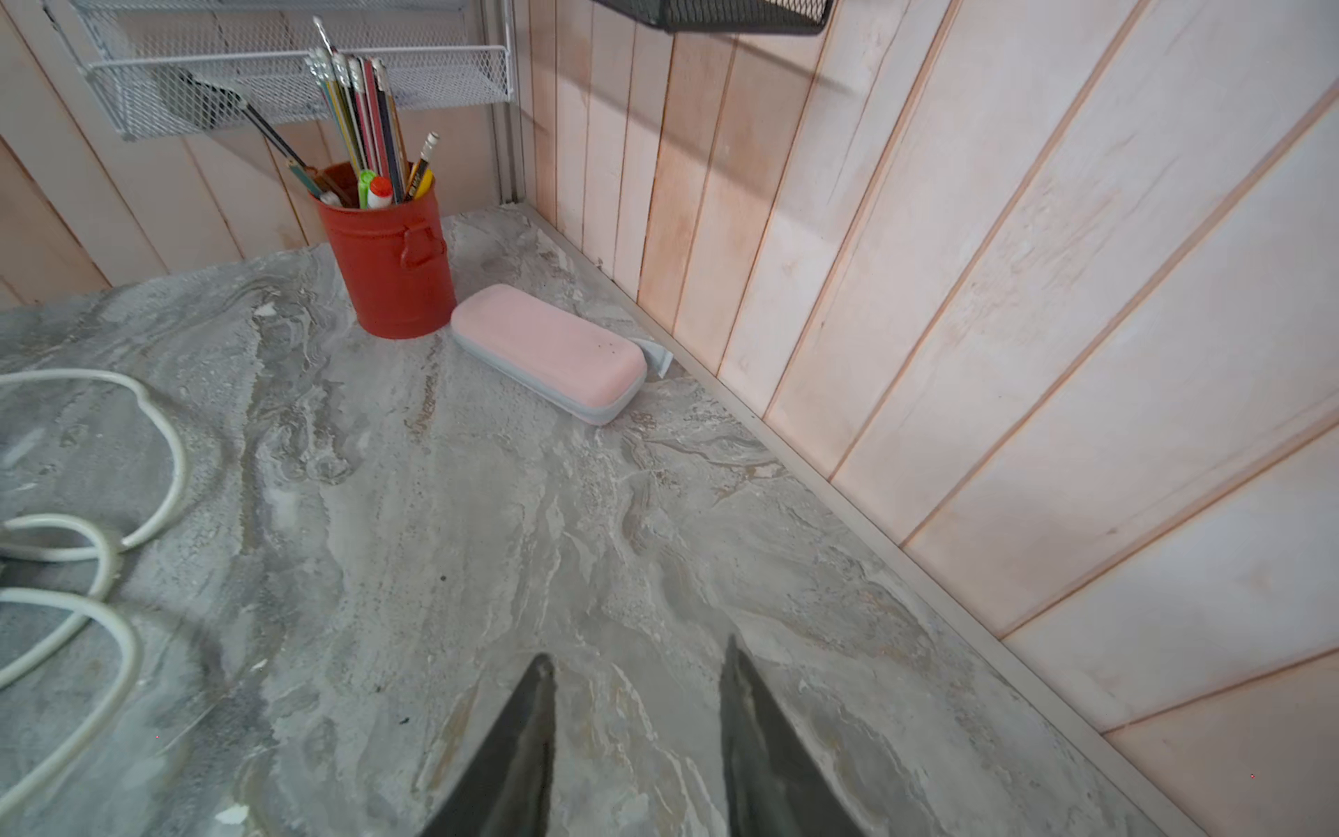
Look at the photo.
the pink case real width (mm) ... 70
